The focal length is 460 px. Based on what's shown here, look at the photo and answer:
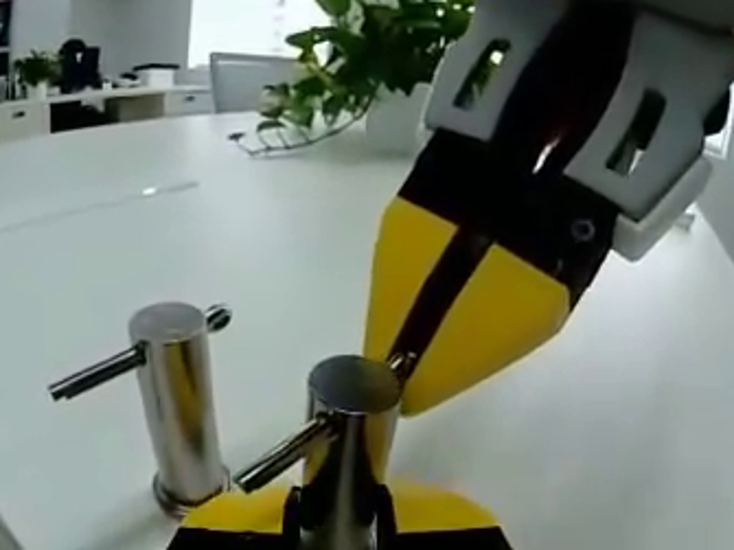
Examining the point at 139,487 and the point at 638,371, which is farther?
the point at 638,371

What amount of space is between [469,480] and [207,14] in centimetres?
475.5

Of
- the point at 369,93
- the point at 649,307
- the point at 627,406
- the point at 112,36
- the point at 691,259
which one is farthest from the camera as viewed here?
the point at 112,36

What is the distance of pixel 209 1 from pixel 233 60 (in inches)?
120.84

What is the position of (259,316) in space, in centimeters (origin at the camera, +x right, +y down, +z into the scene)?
(-5.5, 2.1, 23.4)

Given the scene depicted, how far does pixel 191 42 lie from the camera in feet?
13.220

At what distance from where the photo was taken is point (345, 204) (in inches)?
17.30

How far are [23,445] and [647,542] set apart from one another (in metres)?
0.227

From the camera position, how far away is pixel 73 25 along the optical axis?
414.5 centimetres

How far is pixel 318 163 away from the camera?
61.3 cm

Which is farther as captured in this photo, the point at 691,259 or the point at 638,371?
the point at 691,259

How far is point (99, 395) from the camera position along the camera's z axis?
0.159 metres

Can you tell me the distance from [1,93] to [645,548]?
4097 mm

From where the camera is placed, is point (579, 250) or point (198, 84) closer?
point (579, 250)

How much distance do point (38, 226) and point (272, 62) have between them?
1551mm

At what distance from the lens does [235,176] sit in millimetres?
504

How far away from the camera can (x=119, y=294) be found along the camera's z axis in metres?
0.234

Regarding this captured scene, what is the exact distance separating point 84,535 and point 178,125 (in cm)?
92.7

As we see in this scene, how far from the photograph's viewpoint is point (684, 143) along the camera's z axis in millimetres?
92

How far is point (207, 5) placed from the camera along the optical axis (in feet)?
12.380

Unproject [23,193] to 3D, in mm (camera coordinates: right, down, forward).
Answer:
(-360, -88, 386)

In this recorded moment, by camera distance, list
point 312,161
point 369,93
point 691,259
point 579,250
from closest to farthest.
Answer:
1. point 579,250
2. point 691,259
3. point 312,161
4. point 369,93

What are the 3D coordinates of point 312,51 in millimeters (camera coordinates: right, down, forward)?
(-85, -371, 703)
